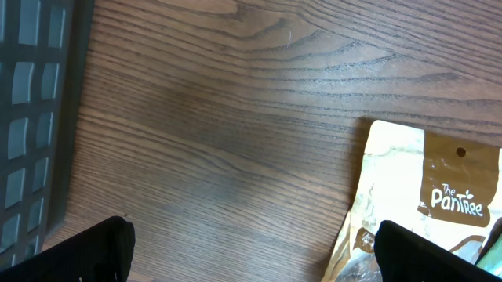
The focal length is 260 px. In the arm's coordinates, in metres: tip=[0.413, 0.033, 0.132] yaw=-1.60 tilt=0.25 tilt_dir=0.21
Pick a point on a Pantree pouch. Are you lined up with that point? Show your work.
Pantree pouch: pixel (429, 188)
Spot straight below the gripper: (260, 146)
Offset right in the picture ≈ 0.130 m
Offset up in the picture ≈ -0.020 m
Picture right, in the arm's axes = (cos(yaw), sin(yaw)) = (cos(-1.60), sin(-1.60)) = (-0.029, -1.000)
Picture up, in the arm's axes = (-sin(yaw), cos(yaw)) = (1.000, -0.029)
Move = offset right * picture right + offset up * picture up = 0.130 * (-0.029, -1.000) + (-0.020) * (1.000, -0.029) = (-0.024, -0.129) m
Goal = tip + move = (0.413, 0.033) + (-0.024, -0.129) = (0.389, -0.096) m
Distance to move = sqrt((-0.024)^2 + (-0.129)^2) = 0.131 m
Lined up (within 0.02 m)? 0.131 >= 0.02, so no
